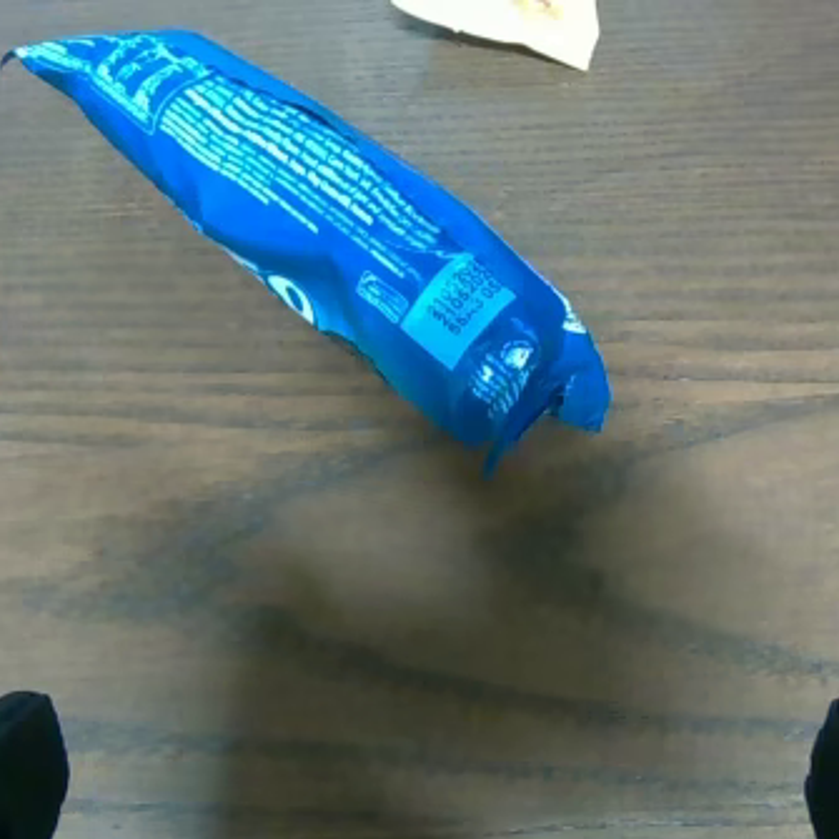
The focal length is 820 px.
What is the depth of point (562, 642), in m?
0.19
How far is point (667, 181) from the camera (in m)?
0.24
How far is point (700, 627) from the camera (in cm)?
19.4
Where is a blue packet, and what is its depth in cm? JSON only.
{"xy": [376, 254], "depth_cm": 18.9}
